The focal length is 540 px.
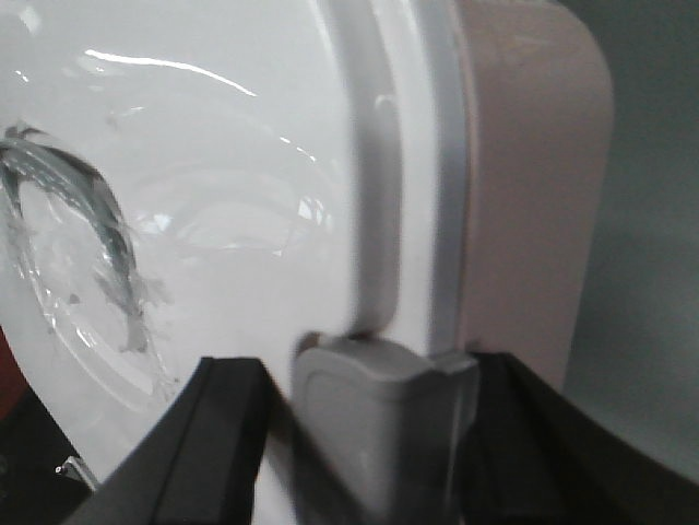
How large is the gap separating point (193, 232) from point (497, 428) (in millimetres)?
78

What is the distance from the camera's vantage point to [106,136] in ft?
0.472

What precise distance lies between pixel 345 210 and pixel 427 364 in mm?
29

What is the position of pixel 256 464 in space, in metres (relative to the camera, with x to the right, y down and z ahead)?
(-0.016, 0.038, 0.096)

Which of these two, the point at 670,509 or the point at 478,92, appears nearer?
the point at 670,509

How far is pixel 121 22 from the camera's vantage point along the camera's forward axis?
0.391ft

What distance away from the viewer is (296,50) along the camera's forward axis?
90 millimetres

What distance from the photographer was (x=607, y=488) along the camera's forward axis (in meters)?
0.069

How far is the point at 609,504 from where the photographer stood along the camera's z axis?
6.6cm

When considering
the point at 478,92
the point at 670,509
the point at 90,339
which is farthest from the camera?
the point at 90,339

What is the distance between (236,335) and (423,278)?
51 mm

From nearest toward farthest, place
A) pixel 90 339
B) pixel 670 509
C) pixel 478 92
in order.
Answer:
pixel 670 509, pixel 478 92, pixel 90 339

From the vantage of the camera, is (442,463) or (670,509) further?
(442,463)

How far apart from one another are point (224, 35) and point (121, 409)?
6.53 inches

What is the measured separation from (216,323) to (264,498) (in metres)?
0.041

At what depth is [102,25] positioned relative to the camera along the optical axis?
0.412ft

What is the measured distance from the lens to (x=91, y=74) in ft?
0.453

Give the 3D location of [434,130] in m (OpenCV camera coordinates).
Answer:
(0.013, -0.018, 0.086)

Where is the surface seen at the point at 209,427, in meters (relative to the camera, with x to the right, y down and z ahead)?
(-0.022, 0.029, 0.086)

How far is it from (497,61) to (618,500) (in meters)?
0.065

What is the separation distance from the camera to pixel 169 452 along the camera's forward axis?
0.080 metres

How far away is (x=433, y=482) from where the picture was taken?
9.4 cm

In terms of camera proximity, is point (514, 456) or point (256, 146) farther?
point (256, 146)
